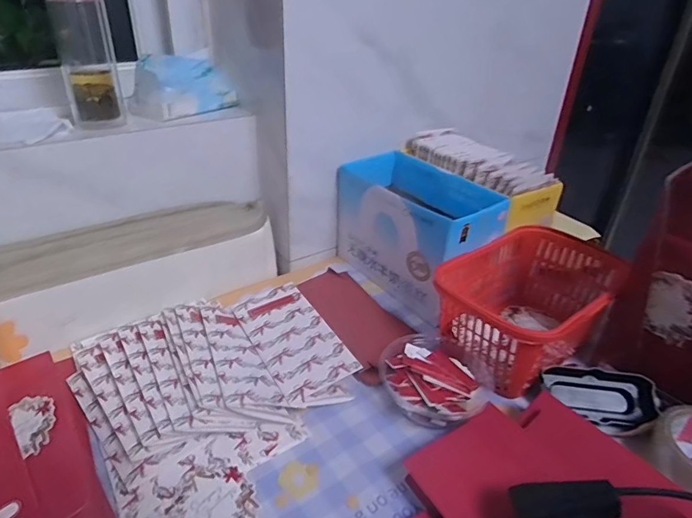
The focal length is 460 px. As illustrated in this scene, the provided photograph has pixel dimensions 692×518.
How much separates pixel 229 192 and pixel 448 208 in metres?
0.330

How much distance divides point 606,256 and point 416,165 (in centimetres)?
27.9

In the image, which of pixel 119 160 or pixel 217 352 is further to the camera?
pixel 119 160

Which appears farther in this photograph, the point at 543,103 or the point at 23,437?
the point at 543,103

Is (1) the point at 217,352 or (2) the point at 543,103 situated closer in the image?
(1) the point at 217,352

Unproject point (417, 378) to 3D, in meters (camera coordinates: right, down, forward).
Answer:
(0.075, 0.126, 0.502)

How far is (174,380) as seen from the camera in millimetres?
463

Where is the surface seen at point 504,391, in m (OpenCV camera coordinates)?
(0.175, 0.147, 0.533)

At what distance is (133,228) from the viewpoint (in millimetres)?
613

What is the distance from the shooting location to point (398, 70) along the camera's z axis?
27.35 inches

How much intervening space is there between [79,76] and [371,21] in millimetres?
394

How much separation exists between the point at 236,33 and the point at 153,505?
25.14 inches

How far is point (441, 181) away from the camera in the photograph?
674 mm

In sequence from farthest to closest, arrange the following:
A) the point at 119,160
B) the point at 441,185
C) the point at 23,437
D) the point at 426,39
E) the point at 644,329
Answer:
the point at 426,39, the point at 441,185, the point at 119,160, the point at 644,329, the point at 23,437

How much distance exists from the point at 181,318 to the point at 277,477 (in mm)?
211

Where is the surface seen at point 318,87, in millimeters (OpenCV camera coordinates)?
(-37, -236, 627)

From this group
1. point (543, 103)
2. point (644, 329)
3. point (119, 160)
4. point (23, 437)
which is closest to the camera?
point (23, 437)

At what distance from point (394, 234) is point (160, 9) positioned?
1.702 feet

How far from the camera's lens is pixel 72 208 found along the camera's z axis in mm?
588

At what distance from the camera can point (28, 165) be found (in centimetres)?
53.6

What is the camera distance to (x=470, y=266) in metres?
0.590

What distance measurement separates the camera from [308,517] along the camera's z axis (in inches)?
16.04

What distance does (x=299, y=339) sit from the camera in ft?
1.752
